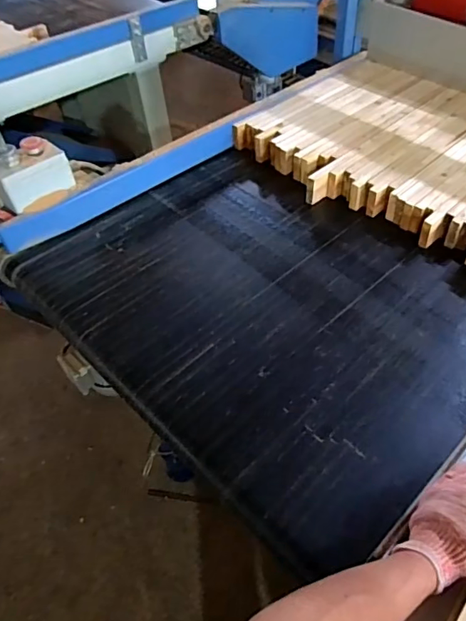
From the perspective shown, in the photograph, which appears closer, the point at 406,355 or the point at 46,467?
the point at 406,355

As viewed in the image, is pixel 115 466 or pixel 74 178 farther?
pixel 115 466

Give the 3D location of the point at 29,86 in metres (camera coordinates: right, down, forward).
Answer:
(-0.599, -0.667, 1.521)

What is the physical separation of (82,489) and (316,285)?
3.710ft

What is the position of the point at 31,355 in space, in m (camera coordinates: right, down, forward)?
(-0.757, 0.179, 1.890)

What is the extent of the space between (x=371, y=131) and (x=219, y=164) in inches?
13.82

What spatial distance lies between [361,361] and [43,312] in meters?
0.540

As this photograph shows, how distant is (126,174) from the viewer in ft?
3.344

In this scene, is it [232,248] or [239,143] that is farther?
[239,143]

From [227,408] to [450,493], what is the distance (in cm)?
31.8

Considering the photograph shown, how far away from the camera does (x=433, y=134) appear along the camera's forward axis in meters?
1.030

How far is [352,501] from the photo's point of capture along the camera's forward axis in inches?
22.93

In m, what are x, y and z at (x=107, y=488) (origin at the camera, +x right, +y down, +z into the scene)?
(-0.389, 0.568, 1.529)

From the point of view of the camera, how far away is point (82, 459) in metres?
1.608

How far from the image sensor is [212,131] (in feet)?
3.640

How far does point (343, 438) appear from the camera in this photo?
642 millimetres

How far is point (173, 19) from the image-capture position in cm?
169.1

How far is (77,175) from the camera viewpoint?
987mm

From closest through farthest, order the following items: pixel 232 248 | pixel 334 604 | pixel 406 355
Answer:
pixel 334 604 → pixel 406 355 → pixel 232 248

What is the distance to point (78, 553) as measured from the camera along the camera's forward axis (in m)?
1.416

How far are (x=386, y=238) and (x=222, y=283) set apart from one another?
329mm

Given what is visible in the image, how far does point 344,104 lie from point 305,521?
3.157 feet

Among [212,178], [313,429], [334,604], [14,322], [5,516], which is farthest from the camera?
[14,322]
